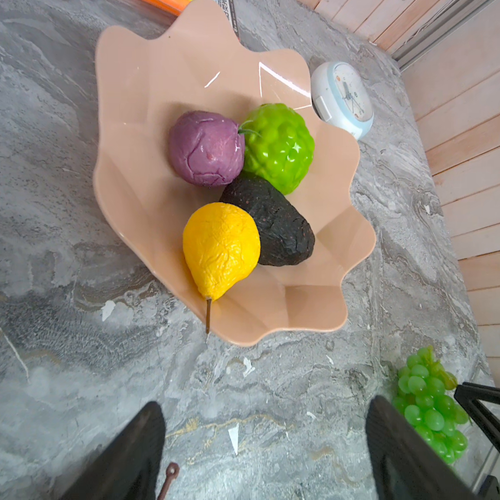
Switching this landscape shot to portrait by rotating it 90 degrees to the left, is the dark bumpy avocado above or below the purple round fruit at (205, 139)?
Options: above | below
above
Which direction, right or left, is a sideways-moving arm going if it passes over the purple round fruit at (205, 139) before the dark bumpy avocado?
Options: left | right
right
